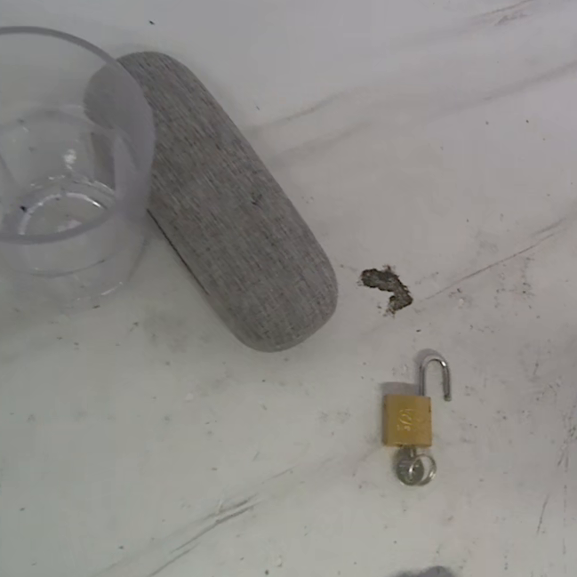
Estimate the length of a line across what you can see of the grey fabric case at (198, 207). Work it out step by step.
True size: about 5.9 cm
Endpoints: (162, 232), (263, 164)
Apparent size = sqrt((263 - 162)^2 + (232 - 164)^2) = 122 px
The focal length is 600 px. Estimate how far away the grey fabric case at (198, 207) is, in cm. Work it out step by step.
Distance = focal length * true size / apparent size = 600 * 5.9 / 122 = 29.0 cm
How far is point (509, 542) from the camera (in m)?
0.314
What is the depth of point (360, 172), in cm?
35.6
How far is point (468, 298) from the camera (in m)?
0.351
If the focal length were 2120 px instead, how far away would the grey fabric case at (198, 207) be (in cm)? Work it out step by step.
Distance = focal length * true size / apparent size = 2120 * 5.9 / 122 = 102.5 cm
